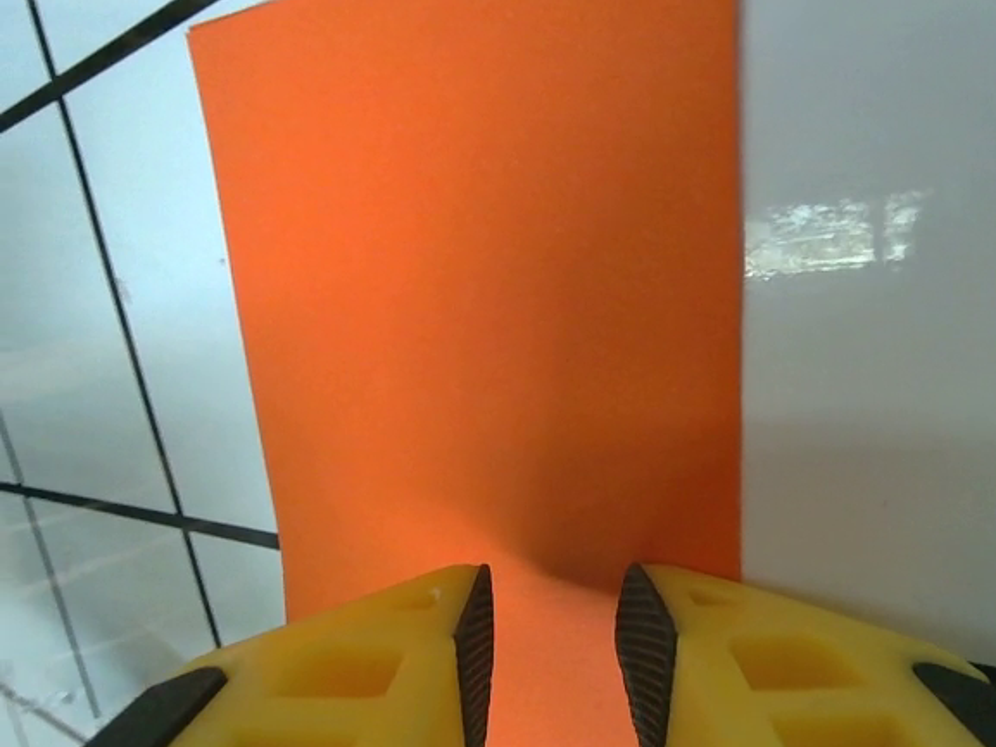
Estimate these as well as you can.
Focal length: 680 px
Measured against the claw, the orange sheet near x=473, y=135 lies left.
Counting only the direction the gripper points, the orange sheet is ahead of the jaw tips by 2.4cm.
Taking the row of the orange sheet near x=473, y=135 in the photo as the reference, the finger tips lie below it.
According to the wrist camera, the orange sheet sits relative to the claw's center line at 5.7cm up.
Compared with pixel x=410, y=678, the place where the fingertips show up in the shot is higher.
